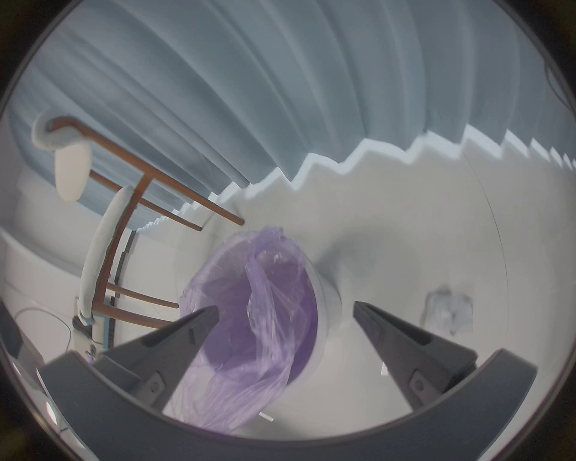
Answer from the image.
I'd like the distance from the camera to pixel (191, 167). Answer in centimetres.
Answer: 60.8 cm
What's the range from the camera to pixel (146, 212) (centimetres)?
Answer: 124.5 cm
How far is pixel (230, 148) from where the picture was taken (centimetres)?
Answer: 49.3 cm
Work out how far pixel (378, 259) is from the camera's viewpoint. Answer in centimetres.
Answer: 34.2 cm
Is it more than 120 cm from the camera to pixel (263, 187)?
Answer: No
Depth estimate for pixel (396, 157), please. Answer in centimetres.
Answer: 41.2 cm
distance from camera to pixel (365, 236) (centimetres)?
Answer: 38.0 cm
